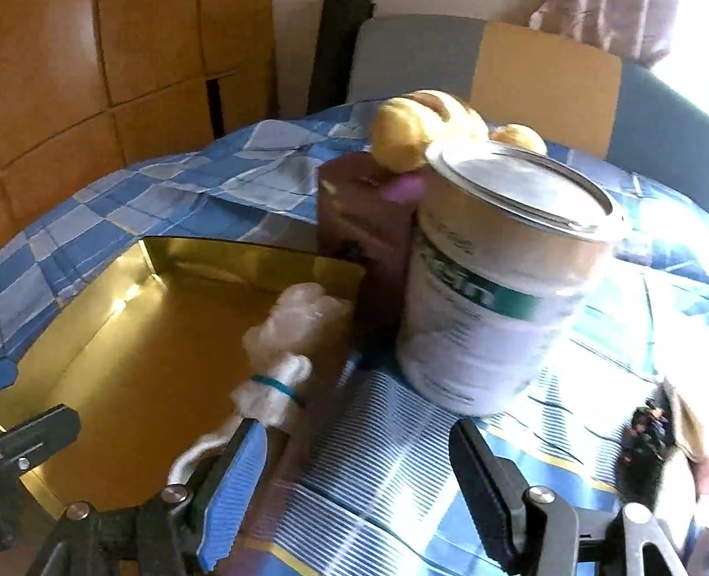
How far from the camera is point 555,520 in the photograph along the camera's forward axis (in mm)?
57

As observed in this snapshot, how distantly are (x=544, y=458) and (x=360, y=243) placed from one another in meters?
0.221

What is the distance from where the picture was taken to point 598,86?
2.010 ft

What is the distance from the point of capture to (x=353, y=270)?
288mm

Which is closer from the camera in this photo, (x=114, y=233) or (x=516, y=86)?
(x=114, y=233)

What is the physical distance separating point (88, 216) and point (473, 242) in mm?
714

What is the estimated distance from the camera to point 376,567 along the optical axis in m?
0.149

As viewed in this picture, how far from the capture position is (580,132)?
679 mm

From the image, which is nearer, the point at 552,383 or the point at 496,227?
the point at 496,227

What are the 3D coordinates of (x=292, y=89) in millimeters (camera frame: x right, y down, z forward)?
(-259, -846, 1302)

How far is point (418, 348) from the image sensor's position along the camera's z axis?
0.237 meters

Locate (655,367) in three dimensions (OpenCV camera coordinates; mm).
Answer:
(324, 73, 267)

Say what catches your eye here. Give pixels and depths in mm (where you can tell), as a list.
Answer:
- purple box (365, 216): 267 mm
- gold tray (136, 342): 293 mm
- blue band (279, 384)
- yellow plush toy (411, 130): 227 mm
- tall protein can (491, 285): 169 mm
- crumpled clear plastic bag (302, 313)

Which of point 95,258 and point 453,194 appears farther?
point 95,258

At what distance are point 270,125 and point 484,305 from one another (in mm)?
754

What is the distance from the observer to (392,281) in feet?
0.911

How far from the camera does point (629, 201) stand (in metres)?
0.520

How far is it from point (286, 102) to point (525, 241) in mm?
1484
